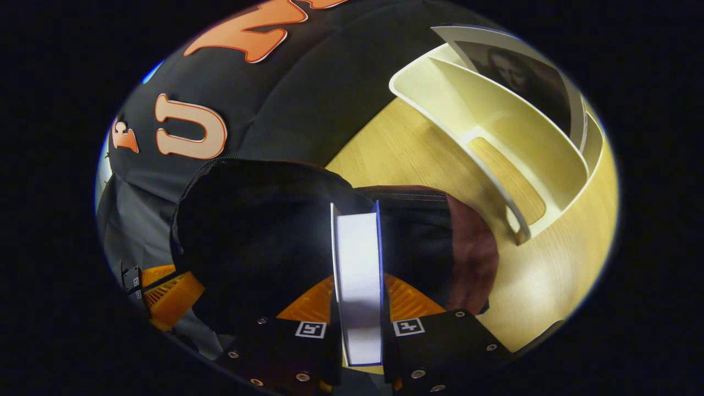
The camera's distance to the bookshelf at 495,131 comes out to 20 cm.
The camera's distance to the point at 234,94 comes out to 26 cm.
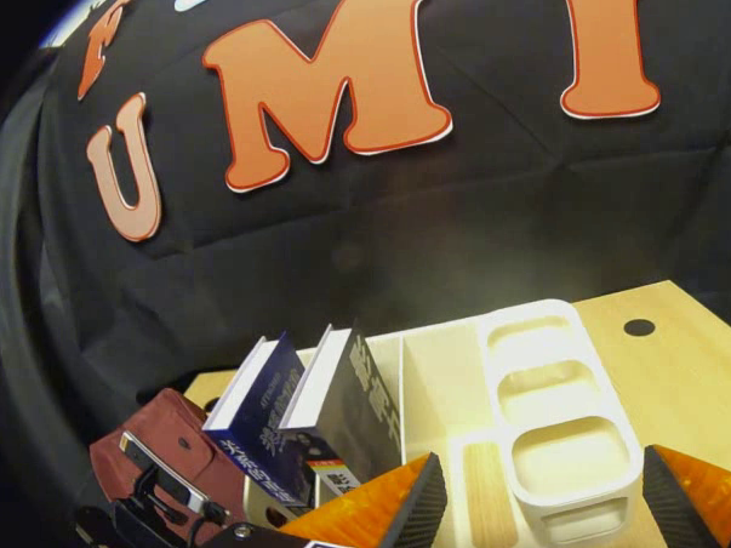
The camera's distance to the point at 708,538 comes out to 5 cm.
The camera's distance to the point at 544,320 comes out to 36 cm.
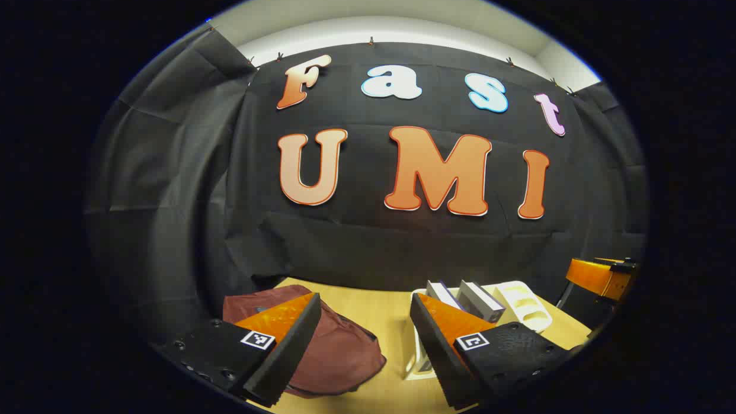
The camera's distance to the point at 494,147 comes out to 52 cm.
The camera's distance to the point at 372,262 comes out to 69 cm.
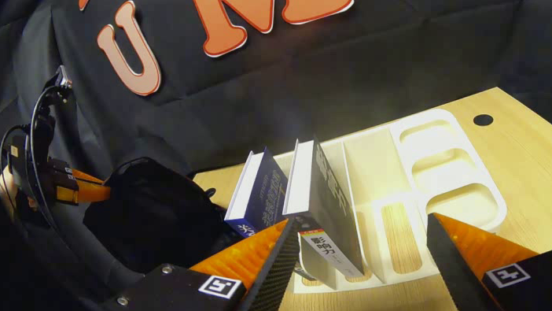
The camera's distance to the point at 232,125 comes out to 74 cm.
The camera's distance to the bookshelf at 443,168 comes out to 29 cm.
